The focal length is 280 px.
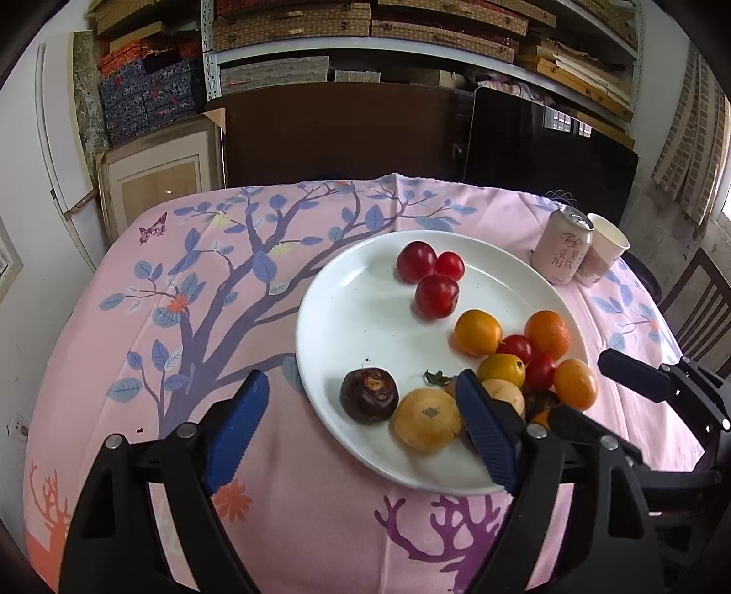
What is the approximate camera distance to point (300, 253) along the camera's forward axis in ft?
1.03

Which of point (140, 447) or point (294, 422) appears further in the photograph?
point (294, 422)

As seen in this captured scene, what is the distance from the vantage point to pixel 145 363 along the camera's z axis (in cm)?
20.3

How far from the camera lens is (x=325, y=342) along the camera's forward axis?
21.2 centimetres

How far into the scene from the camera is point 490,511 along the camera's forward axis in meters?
0.14

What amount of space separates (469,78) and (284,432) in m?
1.27

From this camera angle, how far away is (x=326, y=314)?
0.23 meters

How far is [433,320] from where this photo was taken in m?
0.25

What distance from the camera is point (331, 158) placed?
902mm

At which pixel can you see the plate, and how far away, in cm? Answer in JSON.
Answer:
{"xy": [346, 316], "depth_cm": 24.0}

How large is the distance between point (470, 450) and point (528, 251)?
0.29 metres

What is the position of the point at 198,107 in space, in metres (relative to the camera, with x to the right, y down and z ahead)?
(-0.631, -0.751, 0.756)

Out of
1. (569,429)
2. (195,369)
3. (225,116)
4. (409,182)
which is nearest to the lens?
(569,429)

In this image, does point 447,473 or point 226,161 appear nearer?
point 447,473

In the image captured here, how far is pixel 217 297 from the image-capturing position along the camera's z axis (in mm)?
261

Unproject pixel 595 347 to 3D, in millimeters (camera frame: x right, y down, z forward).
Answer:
(264, 52, 232)

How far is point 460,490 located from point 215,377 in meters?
0.20

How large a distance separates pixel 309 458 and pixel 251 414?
98 millimetres
